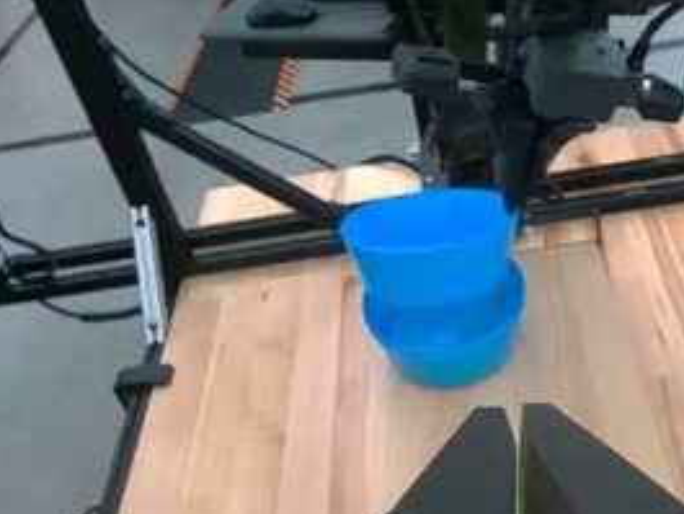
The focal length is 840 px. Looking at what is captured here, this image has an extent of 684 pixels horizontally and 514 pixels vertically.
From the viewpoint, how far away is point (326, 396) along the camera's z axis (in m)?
0.822

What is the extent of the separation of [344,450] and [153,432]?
0.199 meters

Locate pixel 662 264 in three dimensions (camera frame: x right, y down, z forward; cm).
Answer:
(34.0, 0.8, 85.9)

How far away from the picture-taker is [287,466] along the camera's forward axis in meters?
0.764

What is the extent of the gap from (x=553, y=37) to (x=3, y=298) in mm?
820

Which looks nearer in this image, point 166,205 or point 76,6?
point 76,6

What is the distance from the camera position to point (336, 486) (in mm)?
733

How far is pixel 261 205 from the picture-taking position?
3.588ft

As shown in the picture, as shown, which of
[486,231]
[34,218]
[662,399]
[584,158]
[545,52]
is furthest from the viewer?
[34,218]

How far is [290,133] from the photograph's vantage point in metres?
2.930

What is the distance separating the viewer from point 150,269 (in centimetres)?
95.7

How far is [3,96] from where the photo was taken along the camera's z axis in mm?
3614

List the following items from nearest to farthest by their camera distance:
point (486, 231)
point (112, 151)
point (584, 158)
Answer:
1. point (486, 231)
2. point (112, 151)
3. point (584, 158)

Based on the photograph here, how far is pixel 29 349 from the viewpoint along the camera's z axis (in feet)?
7.649

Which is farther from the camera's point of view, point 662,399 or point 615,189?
point 615,189

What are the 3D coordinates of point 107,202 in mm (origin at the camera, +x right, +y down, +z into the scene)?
(-745, -171, 2812)

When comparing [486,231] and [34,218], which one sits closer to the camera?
[486,231]

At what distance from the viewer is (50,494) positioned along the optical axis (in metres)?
1.909

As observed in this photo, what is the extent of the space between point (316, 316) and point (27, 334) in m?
1.691

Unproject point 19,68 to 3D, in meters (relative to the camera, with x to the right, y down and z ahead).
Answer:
(-1.375, -0.808, 3.829)

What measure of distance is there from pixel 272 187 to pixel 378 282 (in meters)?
0.419

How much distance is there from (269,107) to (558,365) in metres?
2.608

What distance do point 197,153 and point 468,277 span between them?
44.9cm
